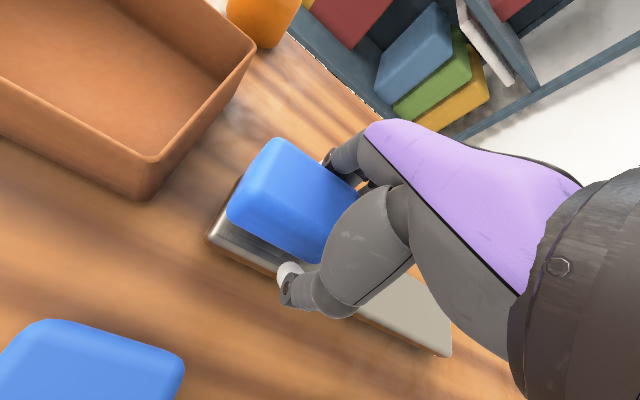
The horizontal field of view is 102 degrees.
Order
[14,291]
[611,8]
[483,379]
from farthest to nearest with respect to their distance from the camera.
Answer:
[611,8], [483,379], [14,291]

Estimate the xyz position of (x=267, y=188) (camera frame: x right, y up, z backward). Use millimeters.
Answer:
(-26, 6, -129)

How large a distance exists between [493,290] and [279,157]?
113 millimetres

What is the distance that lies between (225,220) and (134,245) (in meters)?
0.057

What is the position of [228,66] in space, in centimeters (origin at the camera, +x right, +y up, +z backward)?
(-8.1, 11.8, -23.0)

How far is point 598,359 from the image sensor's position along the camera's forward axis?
0.034m

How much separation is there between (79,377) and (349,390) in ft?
0.611

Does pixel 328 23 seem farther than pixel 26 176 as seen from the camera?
Yes

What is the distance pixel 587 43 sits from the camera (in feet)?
2.789

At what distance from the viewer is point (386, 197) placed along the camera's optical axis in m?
0.085

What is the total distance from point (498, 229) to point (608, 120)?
3.193 ft

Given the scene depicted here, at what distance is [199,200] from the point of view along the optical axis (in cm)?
19.7

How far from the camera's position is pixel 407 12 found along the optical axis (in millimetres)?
1074

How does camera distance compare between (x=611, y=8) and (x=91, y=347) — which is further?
(x=611, y=8)

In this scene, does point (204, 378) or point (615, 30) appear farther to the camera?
point (615, 30)

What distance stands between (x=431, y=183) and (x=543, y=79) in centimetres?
120.8

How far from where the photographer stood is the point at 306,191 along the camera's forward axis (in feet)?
0.469

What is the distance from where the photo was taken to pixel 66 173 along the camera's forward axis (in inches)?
6.19

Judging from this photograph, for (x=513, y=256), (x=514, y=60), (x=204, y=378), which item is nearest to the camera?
(x=513, y=256)

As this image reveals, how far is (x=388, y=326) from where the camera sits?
224 millimetres

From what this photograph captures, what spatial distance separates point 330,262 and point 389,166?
4.1 centimetres

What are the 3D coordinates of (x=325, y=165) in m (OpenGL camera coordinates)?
(0.003, 0.022, -0.165)

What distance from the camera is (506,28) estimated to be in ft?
2.870
